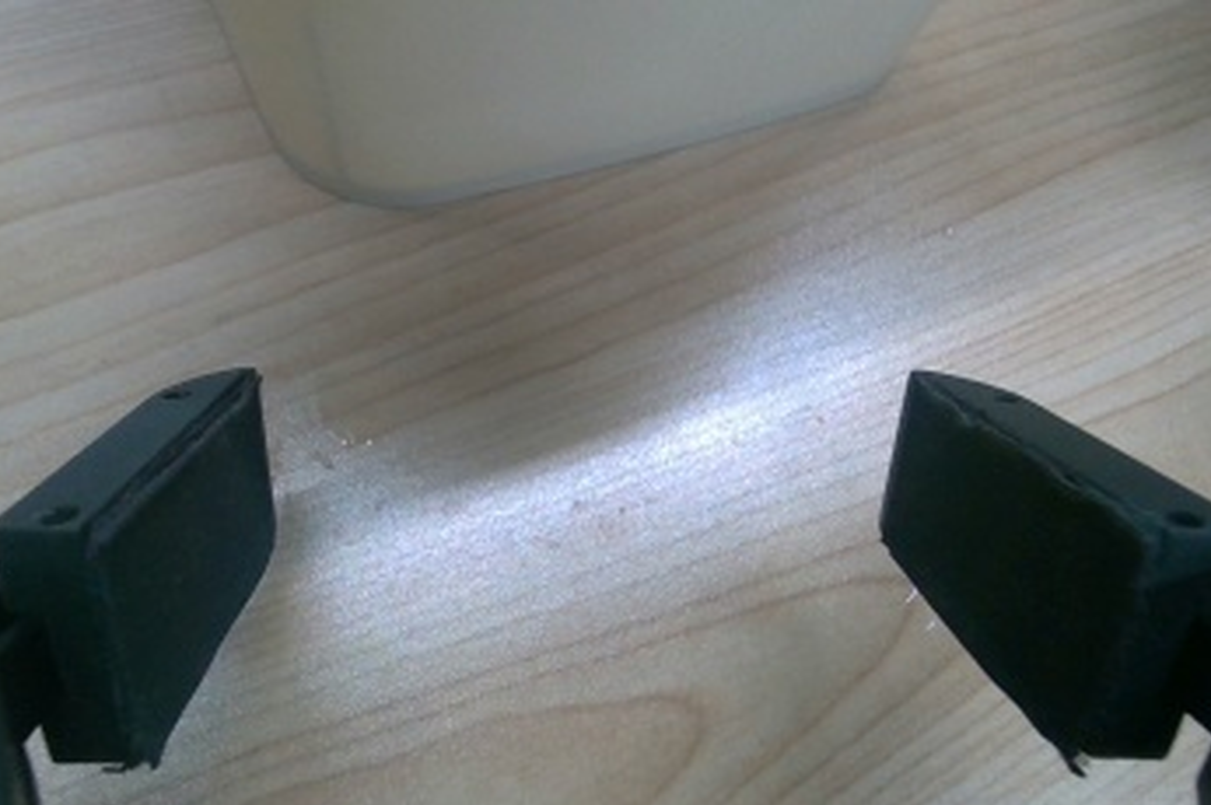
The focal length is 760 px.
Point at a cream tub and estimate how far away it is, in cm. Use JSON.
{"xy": [561, 85], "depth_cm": 12.7}
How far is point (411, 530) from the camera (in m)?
0.119
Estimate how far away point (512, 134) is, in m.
0.134
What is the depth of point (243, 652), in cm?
10.9
